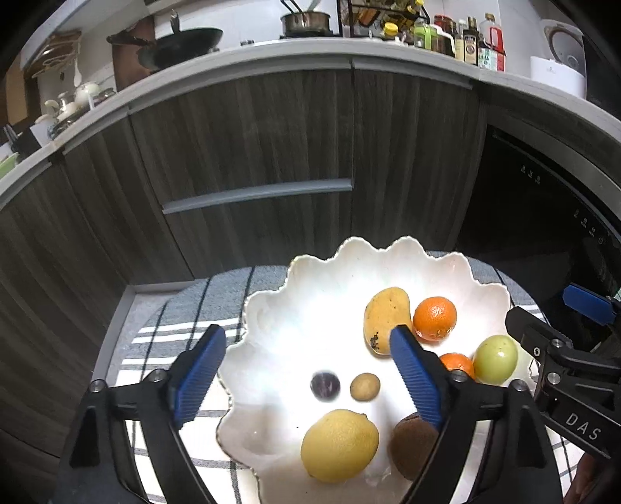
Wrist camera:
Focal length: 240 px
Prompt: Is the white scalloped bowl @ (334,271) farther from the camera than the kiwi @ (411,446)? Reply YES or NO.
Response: YES

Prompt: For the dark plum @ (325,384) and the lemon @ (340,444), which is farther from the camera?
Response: the dark plum

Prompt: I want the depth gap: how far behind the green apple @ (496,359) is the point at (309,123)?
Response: about 36.7 cm

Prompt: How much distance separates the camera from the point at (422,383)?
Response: about 7.4 cm

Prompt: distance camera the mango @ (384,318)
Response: about 21.0 cm

